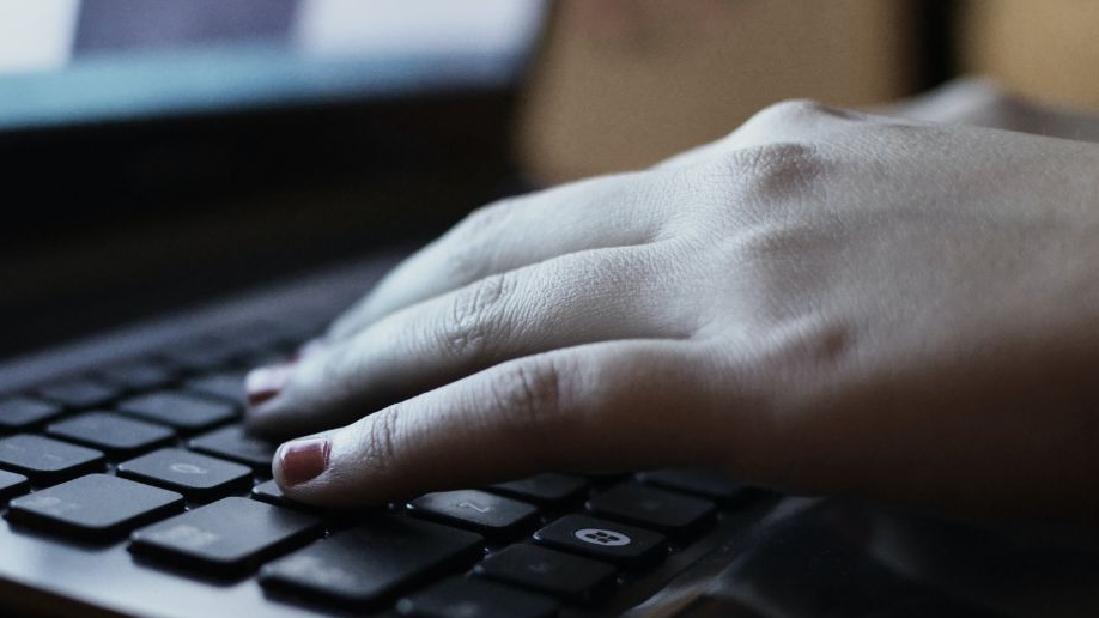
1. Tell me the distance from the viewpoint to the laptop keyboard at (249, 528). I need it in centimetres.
27.8 cm
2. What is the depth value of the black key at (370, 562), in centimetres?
27.0 cm
